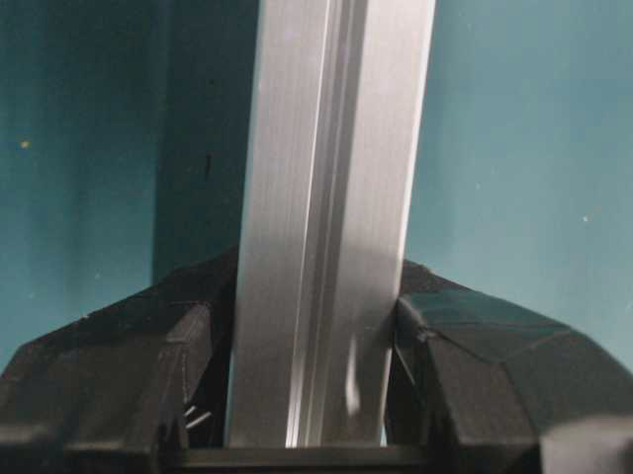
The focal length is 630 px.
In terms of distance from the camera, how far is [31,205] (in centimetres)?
16.7

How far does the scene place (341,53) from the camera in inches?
4.26

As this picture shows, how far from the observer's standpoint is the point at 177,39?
0.162 meters

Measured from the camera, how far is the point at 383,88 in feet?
0.355

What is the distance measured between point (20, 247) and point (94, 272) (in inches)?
0.81

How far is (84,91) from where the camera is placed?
0.163 meters

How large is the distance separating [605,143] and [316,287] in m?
0.113

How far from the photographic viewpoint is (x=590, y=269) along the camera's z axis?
18.8 cm

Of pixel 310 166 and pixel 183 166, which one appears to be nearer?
pixel 310 166

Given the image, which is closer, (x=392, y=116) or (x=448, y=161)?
(x=392, y=116)

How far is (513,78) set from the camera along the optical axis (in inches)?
6.94

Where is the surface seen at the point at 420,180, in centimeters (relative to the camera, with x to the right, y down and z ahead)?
(3.3, -1.5, 18.0)

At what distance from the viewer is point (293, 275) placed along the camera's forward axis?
0.371 feet

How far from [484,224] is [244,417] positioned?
100 millimetres

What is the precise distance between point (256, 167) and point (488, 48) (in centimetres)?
9.6

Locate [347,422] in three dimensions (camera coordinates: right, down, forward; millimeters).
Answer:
(8, 35, 116)

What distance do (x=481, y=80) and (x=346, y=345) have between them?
0.098m

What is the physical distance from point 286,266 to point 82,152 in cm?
8.1

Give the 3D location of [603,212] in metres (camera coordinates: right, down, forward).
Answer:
(0.088, -0.006, 0.185)

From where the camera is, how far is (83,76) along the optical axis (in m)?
0.162

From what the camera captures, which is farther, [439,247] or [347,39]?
[439,247]
